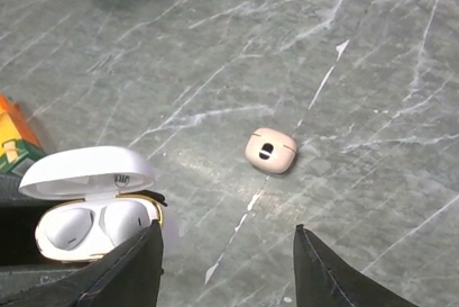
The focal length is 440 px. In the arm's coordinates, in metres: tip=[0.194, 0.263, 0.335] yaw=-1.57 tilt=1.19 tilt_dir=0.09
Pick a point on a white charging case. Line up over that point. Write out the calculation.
White charging case: at (93, 177)
Where the gripper would land: (309, 294)
Error right in the image ≈ -0.049 m
Error up in the image ≈ 0.024 m
Image right, in the arm's axes = (cos(yaw), sin(yaw)) = (cos(-1.57), sin(-1.57)) = (0.001, -1.000)
Image up, in the arm's axes = (-sin(yaw), cos(yaw)) = (1.000, 0.001)
Move = error right × image right + error up × image up = -0.049 × (0.001, -1.000) + 0.024 × (1.000, 0.001) = (0.024, 0.049) m
Goal = tip + move = (0.194, 0.263) + (0.024, 0.049) = (0.218, 0.312) m
Length of the move = √(0.024² + 0.049²) = 0.055 m
Lined up before the move (within 0.02 m)? 0.055 ≥ 0.02, so no
